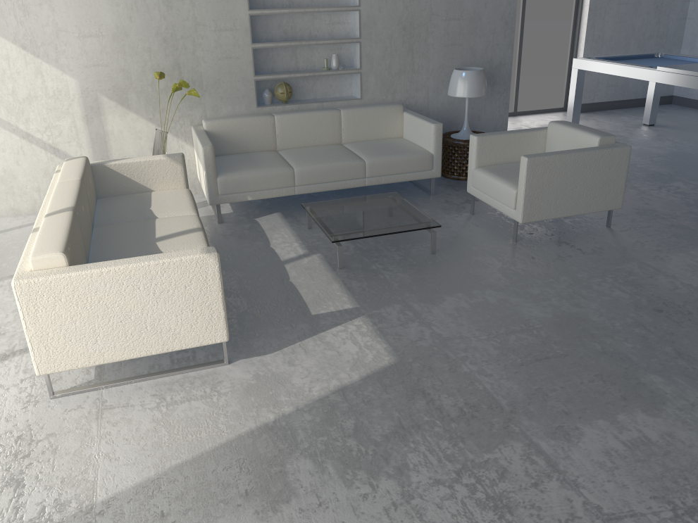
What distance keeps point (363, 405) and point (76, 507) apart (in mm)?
1127

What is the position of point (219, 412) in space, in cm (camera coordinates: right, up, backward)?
(-54, -63, -259)

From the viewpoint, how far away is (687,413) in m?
2.50

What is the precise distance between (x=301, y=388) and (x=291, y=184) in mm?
2292

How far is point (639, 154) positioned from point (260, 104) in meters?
3.73

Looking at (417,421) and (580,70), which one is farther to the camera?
(580,70)

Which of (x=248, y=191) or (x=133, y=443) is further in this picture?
(x=248, y=191)

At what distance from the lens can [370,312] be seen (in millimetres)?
3344

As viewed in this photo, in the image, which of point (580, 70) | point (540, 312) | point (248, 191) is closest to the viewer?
point (540, 312)

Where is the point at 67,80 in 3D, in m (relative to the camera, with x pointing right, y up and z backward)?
(-2.13, 1.37, -4.73)

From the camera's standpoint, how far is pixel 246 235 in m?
4.44

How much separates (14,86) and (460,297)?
3.64 m

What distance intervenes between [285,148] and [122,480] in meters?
3.45

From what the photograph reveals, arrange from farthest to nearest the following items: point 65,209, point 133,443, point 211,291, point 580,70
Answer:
point 580,70 → point 65,209 → point 211,291 → point 133,443

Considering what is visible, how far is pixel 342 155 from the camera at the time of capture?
4926 millimetres

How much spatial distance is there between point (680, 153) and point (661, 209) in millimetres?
1851

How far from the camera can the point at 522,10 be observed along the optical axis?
24.9 feet

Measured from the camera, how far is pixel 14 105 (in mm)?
4686

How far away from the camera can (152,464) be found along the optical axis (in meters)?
2.32

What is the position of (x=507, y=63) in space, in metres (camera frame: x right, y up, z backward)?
(1.48, 1.84, -5.81)

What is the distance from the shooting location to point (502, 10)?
5.60 meters

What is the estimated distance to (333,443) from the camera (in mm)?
2400

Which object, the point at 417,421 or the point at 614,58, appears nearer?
the point at 417,421
